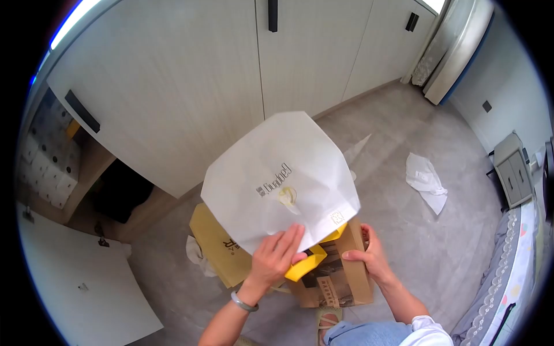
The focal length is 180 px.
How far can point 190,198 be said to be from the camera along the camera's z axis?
0.642m

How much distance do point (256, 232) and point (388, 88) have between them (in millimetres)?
1210

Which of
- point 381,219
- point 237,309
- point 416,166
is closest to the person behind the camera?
point 237,309

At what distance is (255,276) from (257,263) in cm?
3.1

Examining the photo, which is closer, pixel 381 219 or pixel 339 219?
pixel 339 219

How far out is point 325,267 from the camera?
367 mm

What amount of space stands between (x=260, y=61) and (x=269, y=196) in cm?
31.4

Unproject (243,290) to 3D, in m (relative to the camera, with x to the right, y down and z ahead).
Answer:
(-0.086, 0.217, 0.302)

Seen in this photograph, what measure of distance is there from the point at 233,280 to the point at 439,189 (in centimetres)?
100.0

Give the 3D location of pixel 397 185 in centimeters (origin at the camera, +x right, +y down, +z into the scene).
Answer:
(49.3, 1.5, 67.9)

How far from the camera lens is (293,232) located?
317mm

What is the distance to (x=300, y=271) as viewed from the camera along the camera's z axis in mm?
278

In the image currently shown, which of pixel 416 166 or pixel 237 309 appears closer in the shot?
pixel 237 309

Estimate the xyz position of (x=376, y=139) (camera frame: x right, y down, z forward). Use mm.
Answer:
(432, -206, 762)

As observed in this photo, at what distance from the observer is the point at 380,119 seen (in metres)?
0.820

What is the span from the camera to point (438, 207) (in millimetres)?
611

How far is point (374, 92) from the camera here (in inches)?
35.75

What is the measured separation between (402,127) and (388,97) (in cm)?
24.9

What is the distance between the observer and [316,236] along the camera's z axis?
299 mm

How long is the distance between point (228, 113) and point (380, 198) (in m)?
0.638

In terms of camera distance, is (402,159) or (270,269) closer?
(270,269)

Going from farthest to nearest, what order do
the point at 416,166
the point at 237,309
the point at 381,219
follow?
the point at 416,166 → the point at 381,219 → the point at 237,309

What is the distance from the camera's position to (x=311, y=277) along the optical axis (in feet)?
1.263
